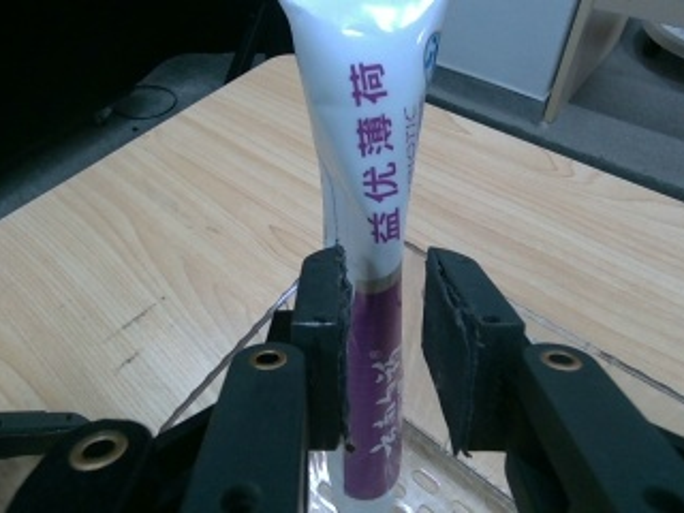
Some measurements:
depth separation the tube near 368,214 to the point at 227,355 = 16 cm
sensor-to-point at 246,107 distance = 40 cm
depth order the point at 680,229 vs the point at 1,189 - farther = the point at 1,189
